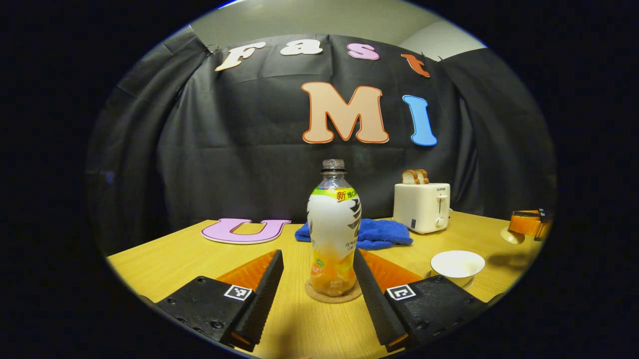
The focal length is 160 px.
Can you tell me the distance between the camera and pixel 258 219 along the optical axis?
1.983 ft

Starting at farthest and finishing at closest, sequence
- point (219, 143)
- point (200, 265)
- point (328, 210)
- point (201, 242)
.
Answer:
point (219, 143) → point (201, 242) → point (200, 265) → point (328, 210)

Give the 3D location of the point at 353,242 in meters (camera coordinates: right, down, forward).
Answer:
(0.034, 0.074, 0.162)

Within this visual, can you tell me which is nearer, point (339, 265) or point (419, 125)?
point (339, 265)

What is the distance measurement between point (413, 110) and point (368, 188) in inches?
20.46

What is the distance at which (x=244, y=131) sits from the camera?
1.859ft

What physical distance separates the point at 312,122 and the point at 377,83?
420mm

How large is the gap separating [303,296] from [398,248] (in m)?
0.26

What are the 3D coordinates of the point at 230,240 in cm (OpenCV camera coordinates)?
(-25.5, 18.3, 37.0)

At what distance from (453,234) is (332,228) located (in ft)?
1.48

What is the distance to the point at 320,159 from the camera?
60.8 centimetres

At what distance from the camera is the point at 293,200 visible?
0.61 metres

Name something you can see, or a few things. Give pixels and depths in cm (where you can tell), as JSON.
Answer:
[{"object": "round cork coaster", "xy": [334, 300], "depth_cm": 16.4}, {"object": "white teacup", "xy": [457, 264]}, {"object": "water bottle", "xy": [333, 234]}]

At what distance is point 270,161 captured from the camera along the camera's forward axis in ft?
1.93

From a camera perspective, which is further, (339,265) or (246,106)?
(246,106)

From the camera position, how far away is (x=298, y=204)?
2.020 feet

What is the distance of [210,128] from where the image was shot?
0.54m

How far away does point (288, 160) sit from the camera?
596 mm
